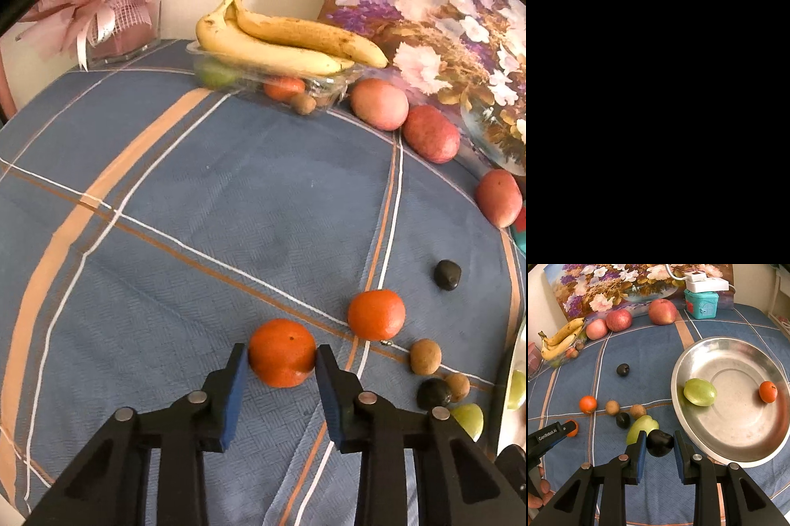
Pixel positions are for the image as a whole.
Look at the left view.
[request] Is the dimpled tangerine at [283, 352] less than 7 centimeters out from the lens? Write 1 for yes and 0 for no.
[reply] 0
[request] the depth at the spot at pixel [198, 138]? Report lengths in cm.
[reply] Roughly 19.6 centimeters.
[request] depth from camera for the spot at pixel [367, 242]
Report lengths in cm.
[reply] Roughly 17.7 centimeters.
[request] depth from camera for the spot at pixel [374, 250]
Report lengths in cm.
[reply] Roughly 17.5 centimeters.
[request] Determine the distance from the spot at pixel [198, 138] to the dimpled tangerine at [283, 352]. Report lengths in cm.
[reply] Roughly 18.8 centimeters.
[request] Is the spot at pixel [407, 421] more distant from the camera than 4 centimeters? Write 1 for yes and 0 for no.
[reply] 1
